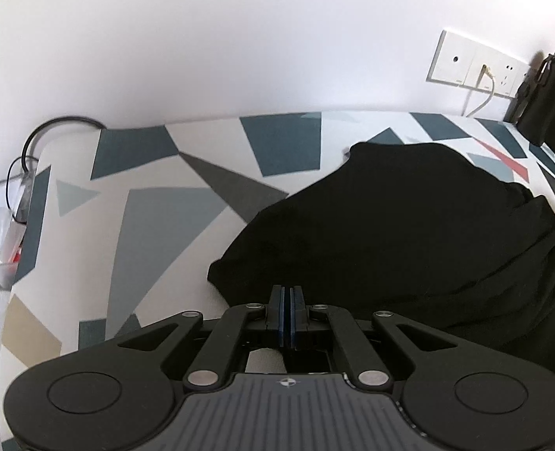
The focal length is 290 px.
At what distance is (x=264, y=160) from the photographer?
301mm

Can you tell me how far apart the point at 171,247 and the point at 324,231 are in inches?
5.02

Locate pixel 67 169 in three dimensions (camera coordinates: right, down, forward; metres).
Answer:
(-0.244, -0.065, 0.271)

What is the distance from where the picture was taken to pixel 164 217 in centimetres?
24.9

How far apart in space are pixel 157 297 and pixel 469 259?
0.272 meters

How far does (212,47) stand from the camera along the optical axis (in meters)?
0.279

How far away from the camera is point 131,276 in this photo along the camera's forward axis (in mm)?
214

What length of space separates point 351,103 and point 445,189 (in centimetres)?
18.6

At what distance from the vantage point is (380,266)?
22.1 cm

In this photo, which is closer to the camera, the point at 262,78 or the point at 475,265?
the point at 475,265

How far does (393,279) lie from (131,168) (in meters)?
0.279

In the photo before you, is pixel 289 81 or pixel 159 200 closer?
pixel 159 200

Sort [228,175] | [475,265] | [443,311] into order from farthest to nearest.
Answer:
[228,175]
[475,265]
[443,311]

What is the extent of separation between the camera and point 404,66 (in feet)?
1.141

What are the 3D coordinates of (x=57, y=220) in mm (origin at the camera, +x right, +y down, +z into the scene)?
(-228, -5, 240)

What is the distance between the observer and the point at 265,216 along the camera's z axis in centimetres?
24.6

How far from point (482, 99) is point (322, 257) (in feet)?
1.612

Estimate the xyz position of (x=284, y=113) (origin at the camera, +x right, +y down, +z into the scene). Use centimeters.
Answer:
(0.9, -14.7, 36.4)

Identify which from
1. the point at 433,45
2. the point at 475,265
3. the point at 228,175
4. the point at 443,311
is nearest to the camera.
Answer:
the point at 443,311

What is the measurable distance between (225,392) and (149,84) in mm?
338

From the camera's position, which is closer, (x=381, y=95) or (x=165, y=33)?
(x=165, y=33)

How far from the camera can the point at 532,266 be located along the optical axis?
225mm

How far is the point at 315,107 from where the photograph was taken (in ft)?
1.230
